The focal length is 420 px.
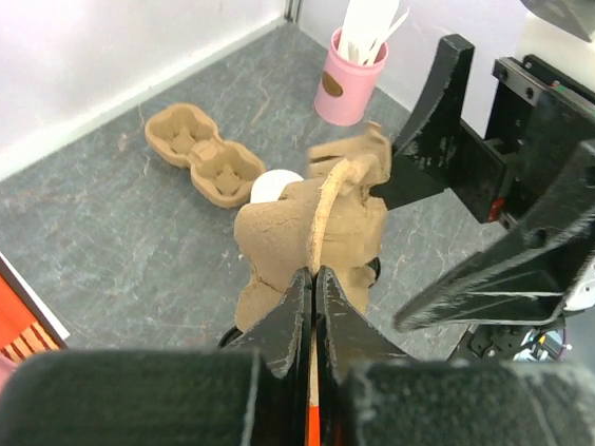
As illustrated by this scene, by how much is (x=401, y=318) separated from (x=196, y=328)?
462mm

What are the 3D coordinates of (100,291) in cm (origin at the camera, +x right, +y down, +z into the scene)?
(-28.3, 9.9, 60.9)

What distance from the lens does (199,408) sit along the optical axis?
31 millimetres

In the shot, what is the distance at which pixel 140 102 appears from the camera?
2.562ft

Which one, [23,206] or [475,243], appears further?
[475,243]

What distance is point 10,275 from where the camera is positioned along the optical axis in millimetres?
599

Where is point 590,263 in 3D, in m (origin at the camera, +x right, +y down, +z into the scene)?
(0.125, 0.017, 0.169)

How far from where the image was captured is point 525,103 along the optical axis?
0.683ft

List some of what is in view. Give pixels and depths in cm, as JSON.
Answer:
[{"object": "brown pulp cup carrier", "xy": [313, 225], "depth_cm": 14.0}]

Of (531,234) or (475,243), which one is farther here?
(475,243)

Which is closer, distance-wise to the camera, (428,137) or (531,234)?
(531,234)

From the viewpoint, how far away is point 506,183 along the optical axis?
0.23 m

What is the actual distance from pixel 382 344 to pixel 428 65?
0.88 metres

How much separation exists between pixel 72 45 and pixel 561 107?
0.69m

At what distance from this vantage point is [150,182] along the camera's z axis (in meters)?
0.70

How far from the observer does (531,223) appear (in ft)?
0.55

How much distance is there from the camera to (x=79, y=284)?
609mm

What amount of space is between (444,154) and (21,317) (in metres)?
0.59
